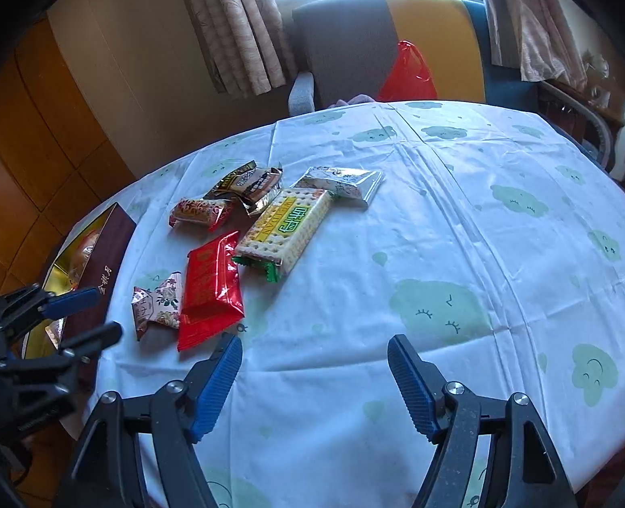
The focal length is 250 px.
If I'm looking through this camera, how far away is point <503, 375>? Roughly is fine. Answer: 4 in
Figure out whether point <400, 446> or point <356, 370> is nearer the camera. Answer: point <400, 446>
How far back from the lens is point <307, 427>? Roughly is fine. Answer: 5 in
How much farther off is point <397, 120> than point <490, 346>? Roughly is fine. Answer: 8 in
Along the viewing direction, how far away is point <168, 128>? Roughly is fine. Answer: 49 in
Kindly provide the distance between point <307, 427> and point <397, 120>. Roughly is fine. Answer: 15 in
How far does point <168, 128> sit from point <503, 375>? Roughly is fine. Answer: 70 in
